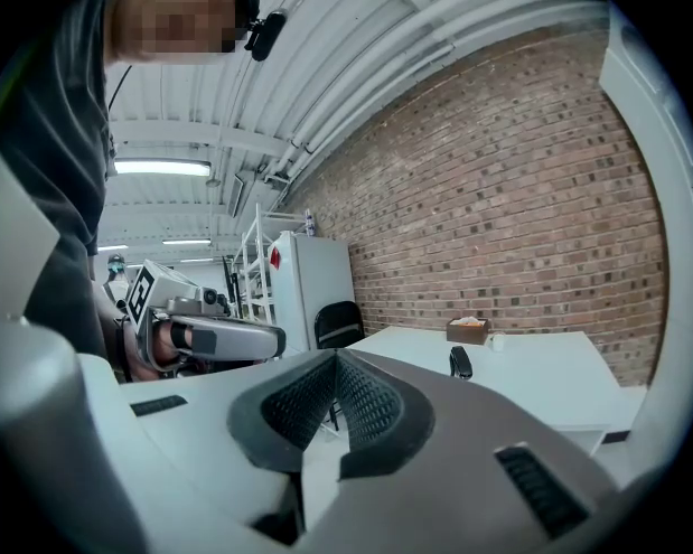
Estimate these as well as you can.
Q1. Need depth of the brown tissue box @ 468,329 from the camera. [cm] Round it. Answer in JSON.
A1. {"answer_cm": 73}

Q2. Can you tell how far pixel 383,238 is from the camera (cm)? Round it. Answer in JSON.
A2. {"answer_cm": 127}

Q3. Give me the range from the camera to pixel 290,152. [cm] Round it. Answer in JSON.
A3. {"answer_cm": 145}

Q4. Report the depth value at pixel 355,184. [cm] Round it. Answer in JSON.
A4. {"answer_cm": 141}

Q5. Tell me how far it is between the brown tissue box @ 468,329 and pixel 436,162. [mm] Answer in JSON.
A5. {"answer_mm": 1005}

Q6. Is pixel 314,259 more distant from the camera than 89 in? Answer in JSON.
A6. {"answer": false}

